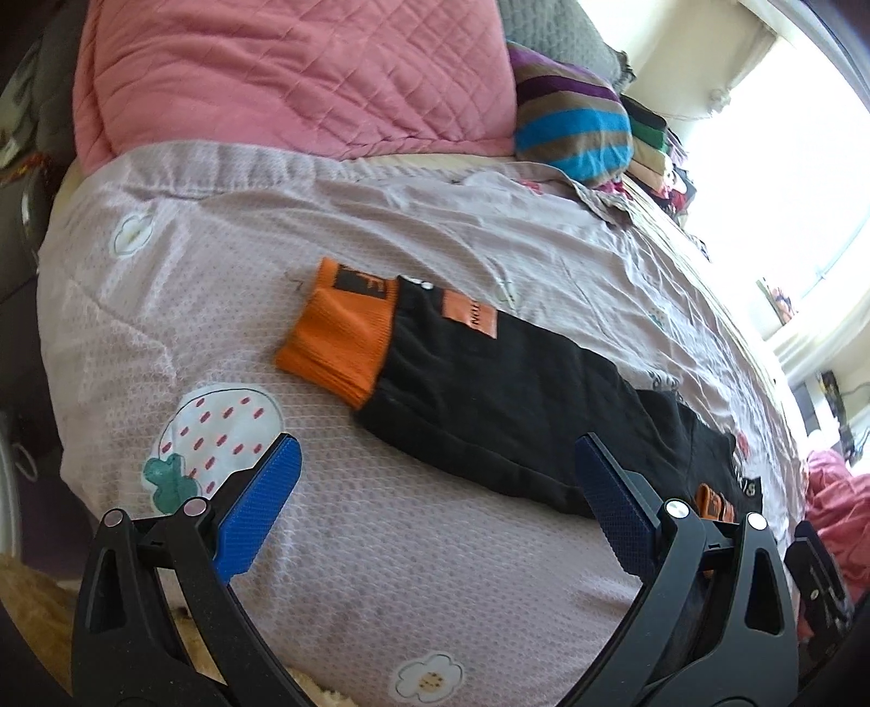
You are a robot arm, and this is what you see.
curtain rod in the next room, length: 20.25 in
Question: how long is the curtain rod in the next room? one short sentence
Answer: The curtain rod in the next room is 20.25 in long.

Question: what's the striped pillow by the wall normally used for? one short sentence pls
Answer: It's normally used for resting your head or leaning on.

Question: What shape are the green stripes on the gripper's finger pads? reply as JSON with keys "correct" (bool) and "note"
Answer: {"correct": false, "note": "The finger pads have no green stripes; they are plain blue."}

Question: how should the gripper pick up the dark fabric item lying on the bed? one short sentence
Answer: Pinch a fold of the fabric gently and lift slowly so it doesn't snag the sheet underneath.

Question: distance camera the orange cuff seen at 343,338
Answer: About 15.9 cm from the camera.

Question: I'm wondering whether the orange cuff seen at 343,338 is less wide than 10 cm. Answer yes or no.
Answer: yes

